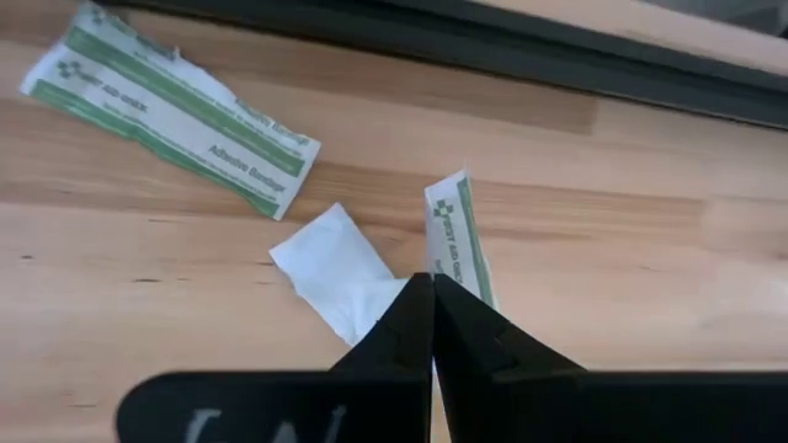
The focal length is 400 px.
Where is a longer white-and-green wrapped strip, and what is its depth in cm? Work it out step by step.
Pixel: (172, 111)
Opposite edges: (152, 151), (195, 67)
Size in pixels = √((195 − 152)² + (151 − 67)²) = 94 px
True size ≈ 3.2 cm
Distance = focal length × true size / size in pixels = 400 × 3.2 / 94 = 13.6 cm
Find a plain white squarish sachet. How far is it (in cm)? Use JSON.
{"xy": [339, 273], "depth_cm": 15.6}
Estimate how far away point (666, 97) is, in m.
0.16
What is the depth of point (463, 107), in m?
0.15
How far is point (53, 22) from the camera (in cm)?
11.9
